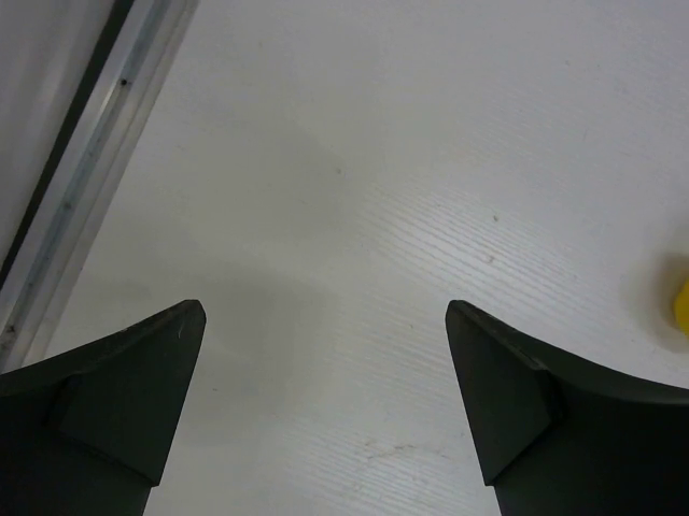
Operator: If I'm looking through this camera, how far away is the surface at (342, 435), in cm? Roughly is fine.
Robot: 24 cm
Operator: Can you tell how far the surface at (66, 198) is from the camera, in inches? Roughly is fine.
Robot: 9 in
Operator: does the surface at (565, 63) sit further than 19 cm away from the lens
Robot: Yes
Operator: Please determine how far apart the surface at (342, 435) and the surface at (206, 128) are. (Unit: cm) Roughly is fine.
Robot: 18 cm
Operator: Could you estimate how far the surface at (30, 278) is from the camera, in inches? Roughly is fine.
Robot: 9 in
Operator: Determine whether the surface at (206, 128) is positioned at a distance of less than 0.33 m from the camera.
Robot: Yes
